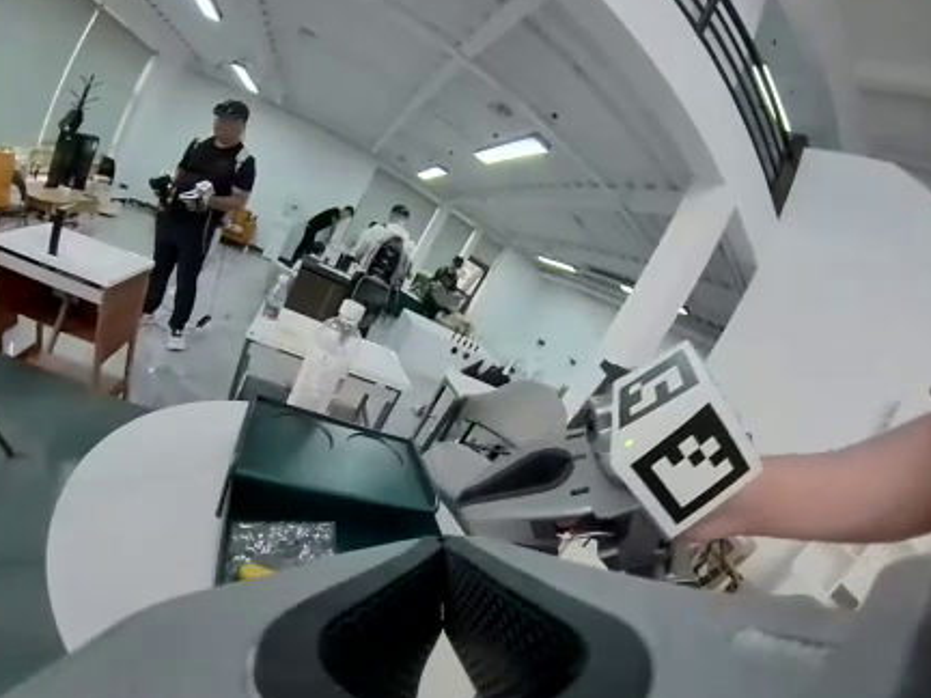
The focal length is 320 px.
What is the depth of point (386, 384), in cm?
139.3
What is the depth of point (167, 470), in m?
0.29
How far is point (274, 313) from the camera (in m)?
1.11
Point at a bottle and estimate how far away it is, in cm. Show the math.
Position in the image: (326, 367)
Opposite edges: (308, 407), (353, 302)
Size in pixels = √((353 - 308)² + (407 - 302)²) = 114 px
True size ≈ 15.7 cm
Distance = focal length × true size / size in pixels = 320 × 15.7 / 114 = 44.1 cm
